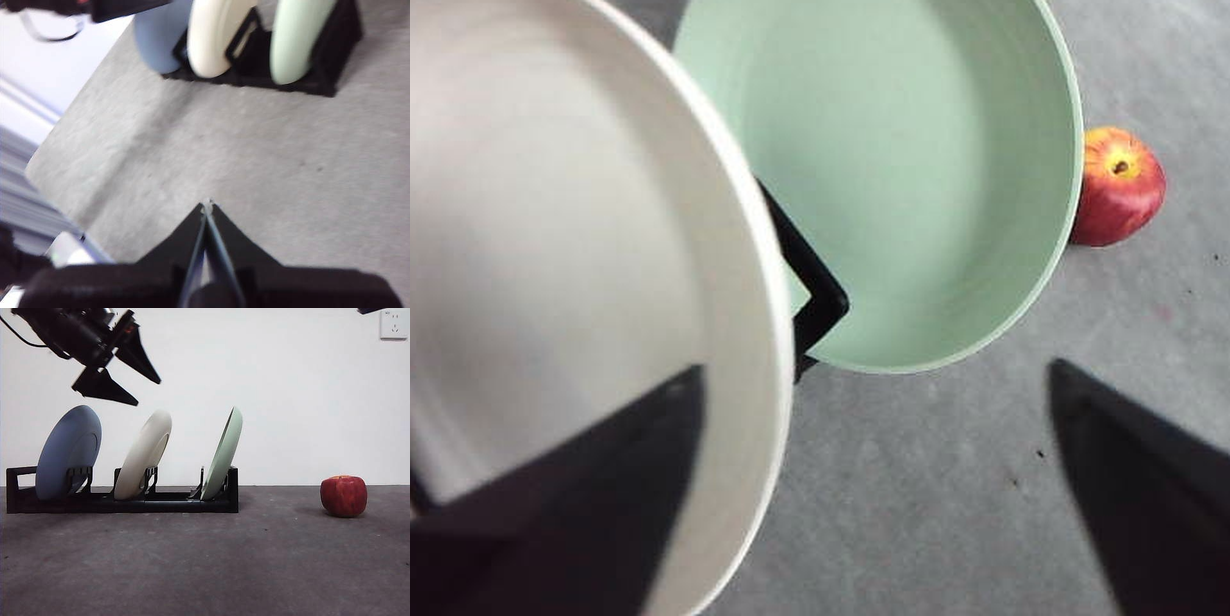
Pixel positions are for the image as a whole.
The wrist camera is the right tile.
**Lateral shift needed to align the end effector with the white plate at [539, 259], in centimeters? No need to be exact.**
11 centimeters left.

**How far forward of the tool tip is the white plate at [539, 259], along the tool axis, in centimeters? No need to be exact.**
11 centimeters ahead.

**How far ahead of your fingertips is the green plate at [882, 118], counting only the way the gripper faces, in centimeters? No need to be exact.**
Close to 20 centimeters.

